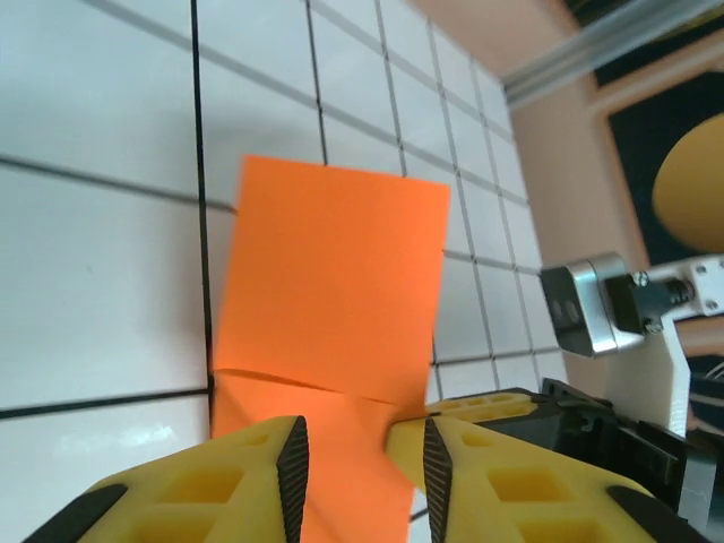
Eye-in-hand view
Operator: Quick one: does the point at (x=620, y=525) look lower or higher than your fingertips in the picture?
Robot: lower
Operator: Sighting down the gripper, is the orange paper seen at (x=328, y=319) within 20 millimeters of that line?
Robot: no
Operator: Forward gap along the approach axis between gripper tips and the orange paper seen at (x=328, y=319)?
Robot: 9.2 centimeters
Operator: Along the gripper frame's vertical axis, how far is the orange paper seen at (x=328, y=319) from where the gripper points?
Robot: down by 2.9 centimeters
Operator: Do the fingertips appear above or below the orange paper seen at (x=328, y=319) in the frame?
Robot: below
